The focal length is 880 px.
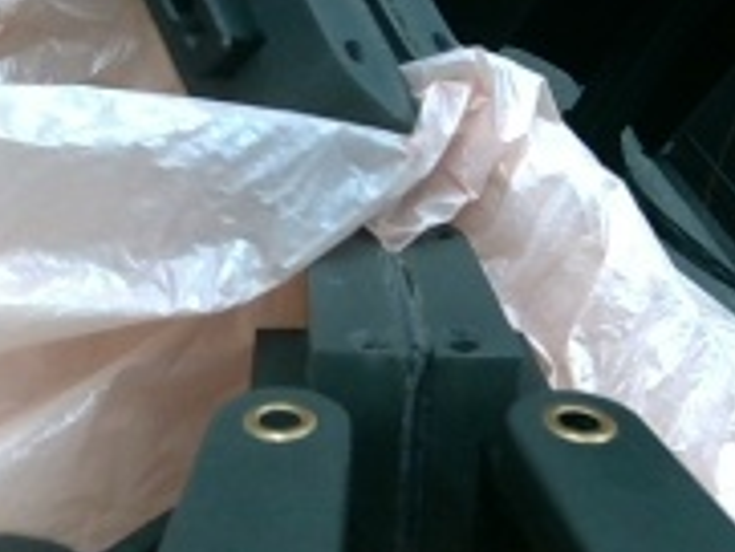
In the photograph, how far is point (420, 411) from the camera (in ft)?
0.271

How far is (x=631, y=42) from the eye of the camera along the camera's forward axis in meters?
1.647

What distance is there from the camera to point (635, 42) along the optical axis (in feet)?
5.382

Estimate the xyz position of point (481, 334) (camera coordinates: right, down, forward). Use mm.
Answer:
(10, 5, 83)

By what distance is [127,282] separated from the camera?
96mm

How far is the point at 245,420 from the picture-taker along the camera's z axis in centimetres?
7.2

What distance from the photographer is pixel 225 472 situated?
0.066 metres

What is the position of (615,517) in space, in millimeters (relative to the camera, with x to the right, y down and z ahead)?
(17, 17, 64)

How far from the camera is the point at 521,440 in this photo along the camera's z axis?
0.237 ft

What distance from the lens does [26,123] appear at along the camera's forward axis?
9.1cm

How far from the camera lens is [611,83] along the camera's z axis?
169.1cm
